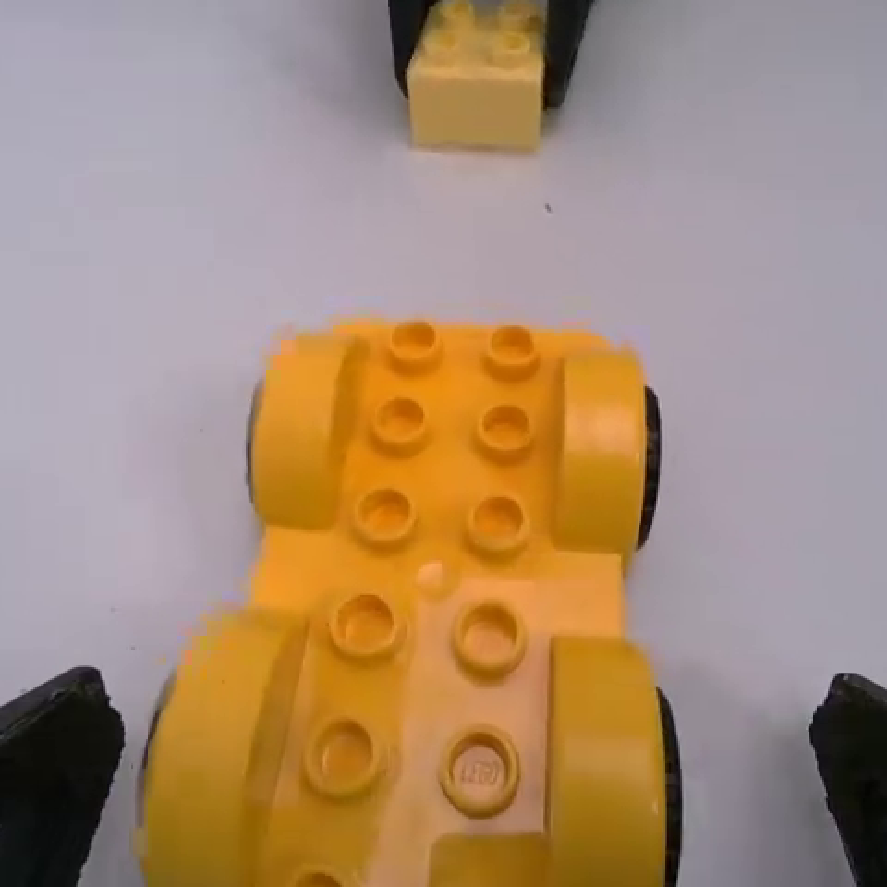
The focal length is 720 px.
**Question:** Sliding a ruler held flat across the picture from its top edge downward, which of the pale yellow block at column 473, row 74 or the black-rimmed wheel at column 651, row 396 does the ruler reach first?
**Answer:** the pale yellow block

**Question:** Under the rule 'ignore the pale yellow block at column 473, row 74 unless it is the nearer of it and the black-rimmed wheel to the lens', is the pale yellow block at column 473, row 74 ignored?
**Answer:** yes

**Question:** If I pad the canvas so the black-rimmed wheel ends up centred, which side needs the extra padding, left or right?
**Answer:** right

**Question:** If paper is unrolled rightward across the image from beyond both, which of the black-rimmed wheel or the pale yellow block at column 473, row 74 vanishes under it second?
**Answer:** the black-rimmed wheel

